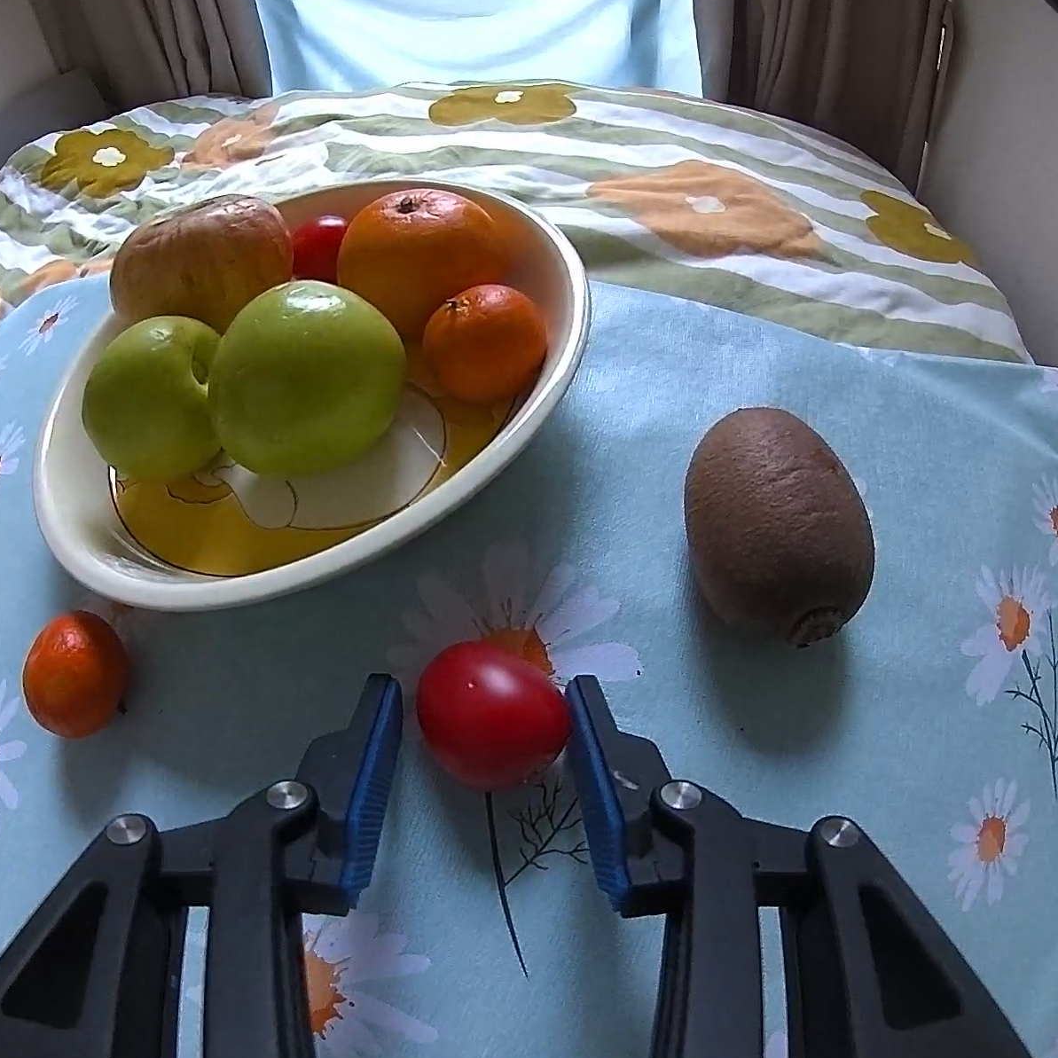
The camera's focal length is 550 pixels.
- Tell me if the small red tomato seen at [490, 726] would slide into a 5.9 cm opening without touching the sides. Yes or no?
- Yes.
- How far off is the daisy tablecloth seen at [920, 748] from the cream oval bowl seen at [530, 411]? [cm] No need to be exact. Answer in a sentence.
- The daisy tablecloth seen at [920, 748] lies at a distance from the cream oval bowl seen at [530, 411] of about 14 cm.
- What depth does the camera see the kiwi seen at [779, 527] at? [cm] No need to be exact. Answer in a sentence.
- Seen from the camera, the kiwi seen at [779, 527] lies at a depth of 11 cm.
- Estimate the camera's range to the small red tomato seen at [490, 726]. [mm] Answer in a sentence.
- The small red tomato seen at [490, 726] lies at roughly 106 mm from the camera.
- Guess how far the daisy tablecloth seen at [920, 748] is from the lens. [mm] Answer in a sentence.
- Looking through the camera, the daisy tablecloth seen at [920, 748] is about 107 mm away.
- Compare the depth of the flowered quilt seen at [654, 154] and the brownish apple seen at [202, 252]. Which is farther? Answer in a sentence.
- From the camera's viewpoint, the farther of the flowered quilt seen at [654, 154] and the brownish apple seen at [202, 252] is the flowered quilt.
